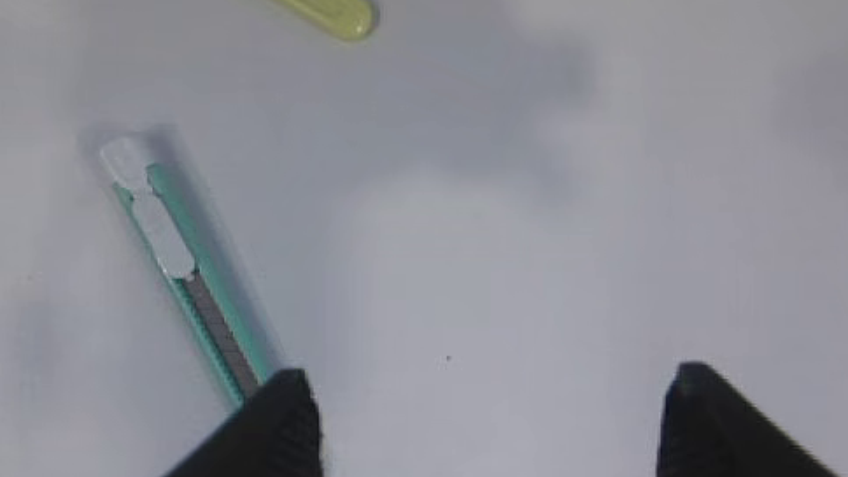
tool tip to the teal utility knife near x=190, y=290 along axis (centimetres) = 14.1
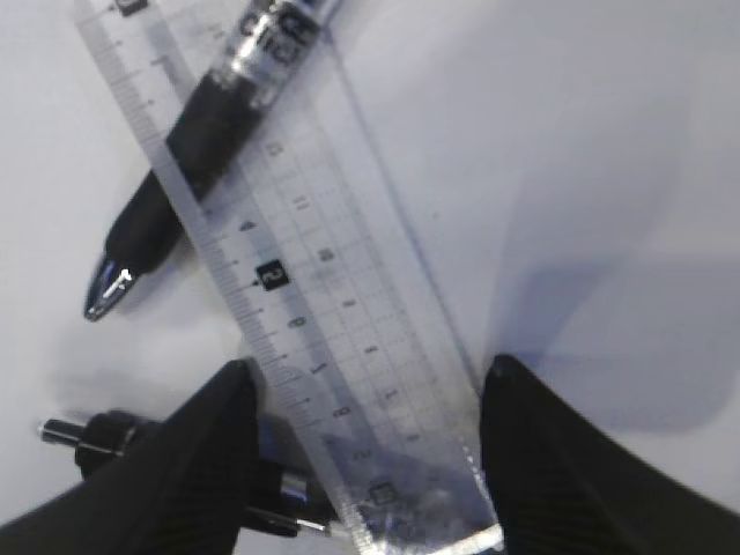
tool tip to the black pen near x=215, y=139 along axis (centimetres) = 0.8
